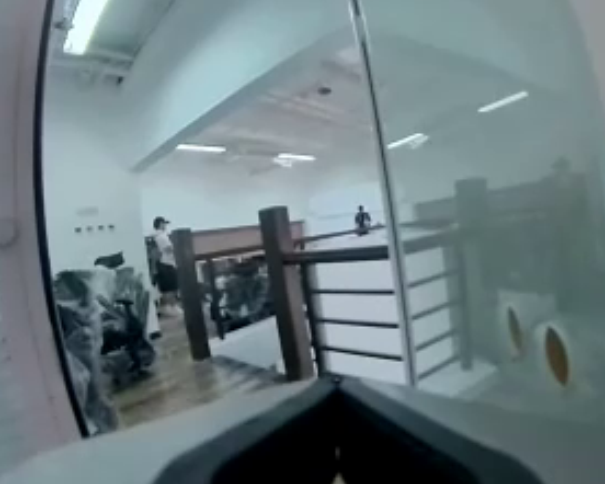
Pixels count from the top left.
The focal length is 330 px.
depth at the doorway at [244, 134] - 339 cm.
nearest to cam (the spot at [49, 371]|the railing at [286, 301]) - The spot at [49, 371].
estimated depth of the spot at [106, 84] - 310 cm.
